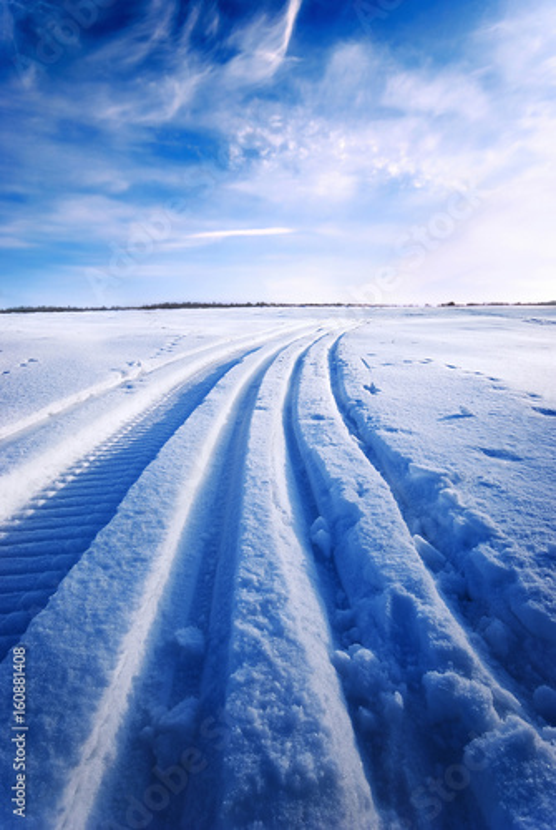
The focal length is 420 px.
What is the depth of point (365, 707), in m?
0.623
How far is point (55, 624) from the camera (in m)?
0.679
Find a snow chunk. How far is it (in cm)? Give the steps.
Pixel: (458, 701)
Opposite edges: (424, 683), (498, 721)
Apparent size = √((498 − 424)² + (721 − 683)²) = 83 px
Actual size ≈ 12.0 cm
Depth = focal length × actual size ÷ apparent size = 420 × 12.0 ÷ 83 = 60.7 cm
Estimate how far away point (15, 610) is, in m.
0.749
